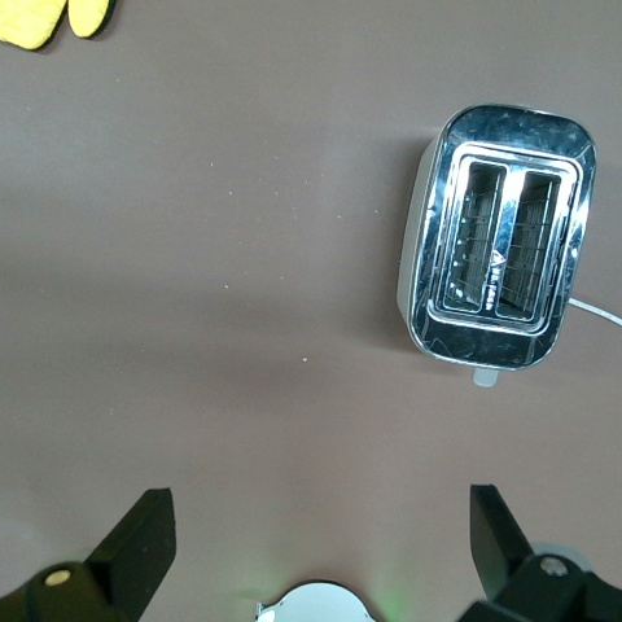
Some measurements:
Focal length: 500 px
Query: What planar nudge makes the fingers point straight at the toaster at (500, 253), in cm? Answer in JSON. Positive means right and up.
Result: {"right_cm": 15.1, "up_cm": 8.0}
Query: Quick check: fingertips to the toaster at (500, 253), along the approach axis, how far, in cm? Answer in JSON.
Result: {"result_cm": 31.9}
